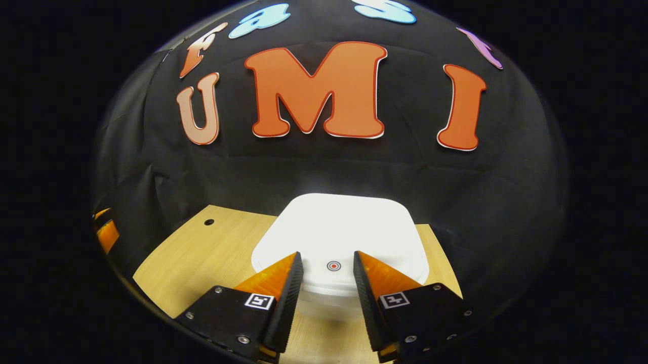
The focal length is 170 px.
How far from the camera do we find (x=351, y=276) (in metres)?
0.14

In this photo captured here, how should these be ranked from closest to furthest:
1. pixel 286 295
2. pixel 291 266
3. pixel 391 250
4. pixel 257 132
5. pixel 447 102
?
pixel 286 295, pixel 291 266, pixel 391 250, pixel 447 102, pixel 257 132

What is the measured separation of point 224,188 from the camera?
63.5 centimetres

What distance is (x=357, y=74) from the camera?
0.27 m

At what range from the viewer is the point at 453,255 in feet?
1.65

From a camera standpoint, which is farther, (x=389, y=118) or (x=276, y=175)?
(x=276, y=175)

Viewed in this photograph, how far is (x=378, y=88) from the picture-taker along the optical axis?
296 millimetres

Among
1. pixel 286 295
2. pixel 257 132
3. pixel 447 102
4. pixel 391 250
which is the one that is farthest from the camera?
pixel 257 132

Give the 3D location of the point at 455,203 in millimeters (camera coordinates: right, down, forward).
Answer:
(502, 75, 468)

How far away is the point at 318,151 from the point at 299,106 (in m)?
0.15

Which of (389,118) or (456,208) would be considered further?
(456,208)

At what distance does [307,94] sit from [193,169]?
68.0cm

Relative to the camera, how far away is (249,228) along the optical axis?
639 millimetres

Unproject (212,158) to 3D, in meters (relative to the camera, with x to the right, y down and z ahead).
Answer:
(-0.449, -0.124, 0.525)

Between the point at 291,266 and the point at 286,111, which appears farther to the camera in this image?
the point at 286,111

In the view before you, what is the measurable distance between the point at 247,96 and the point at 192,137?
35.5cm

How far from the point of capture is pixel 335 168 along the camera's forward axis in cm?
46.0

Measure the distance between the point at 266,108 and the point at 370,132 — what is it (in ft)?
0.92

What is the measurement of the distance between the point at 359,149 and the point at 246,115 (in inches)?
13.28

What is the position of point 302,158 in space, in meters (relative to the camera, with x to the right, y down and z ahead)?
(-0.064, -0.091, 0.456)

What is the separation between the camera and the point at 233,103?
1.180 feet

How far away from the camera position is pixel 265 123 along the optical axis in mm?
391

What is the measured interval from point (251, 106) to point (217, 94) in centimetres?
15.1
